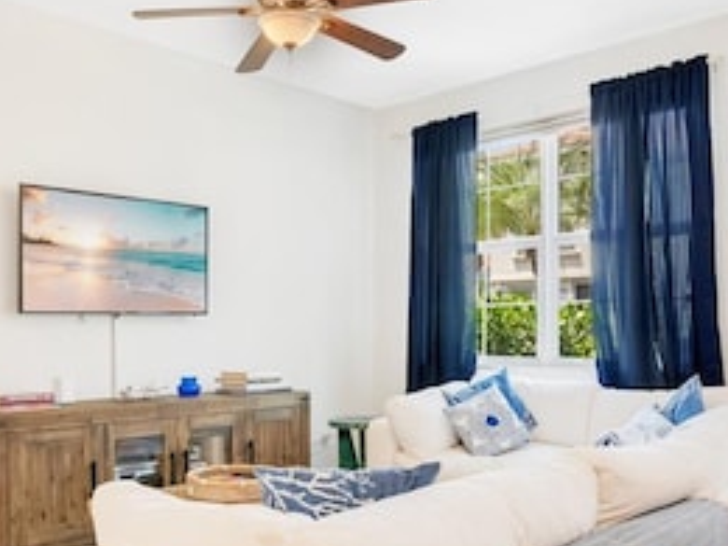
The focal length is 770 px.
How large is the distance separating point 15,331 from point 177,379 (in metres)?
0.97

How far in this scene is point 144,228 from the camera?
4.35 meters

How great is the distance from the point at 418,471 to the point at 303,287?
147 inches

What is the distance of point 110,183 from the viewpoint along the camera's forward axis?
14.2 ft

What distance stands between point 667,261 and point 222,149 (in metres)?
2.70

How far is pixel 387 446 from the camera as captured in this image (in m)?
4.13

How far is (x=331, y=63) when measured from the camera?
493 centimetres

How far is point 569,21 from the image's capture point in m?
4.27

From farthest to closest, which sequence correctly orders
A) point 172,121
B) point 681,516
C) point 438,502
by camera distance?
point 172,121 > point 681,516 > point 438,502

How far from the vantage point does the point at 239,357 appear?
16.0ft

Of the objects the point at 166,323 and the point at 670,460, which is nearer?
the point at 670,460

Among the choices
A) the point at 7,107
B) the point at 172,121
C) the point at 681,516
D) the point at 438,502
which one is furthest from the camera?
the point at 172,121

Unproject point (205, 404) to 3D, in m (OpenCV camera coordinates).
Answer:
(-0.82, 0.69, 3.97)

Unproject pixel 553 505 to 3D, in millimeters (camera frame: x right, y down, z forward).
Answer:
(405, 503, 1633)

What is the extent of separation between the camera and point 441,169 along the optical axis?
534cm

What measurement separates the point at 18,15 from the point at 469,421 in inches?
124

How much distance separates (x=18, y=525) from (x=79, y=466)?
355 millimetres

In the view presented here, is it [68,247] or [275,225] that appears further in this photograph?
[275,225]

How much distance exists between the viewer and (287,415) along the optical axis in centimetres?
437

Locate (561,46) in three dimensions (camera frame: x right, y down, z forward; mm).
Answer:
(1143, -1298, 4639)

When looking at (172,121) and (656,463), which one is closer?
(656,463)

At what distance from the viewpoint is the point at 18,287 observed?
3.90 meters

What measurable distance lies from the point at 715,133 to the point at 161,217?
3.04m
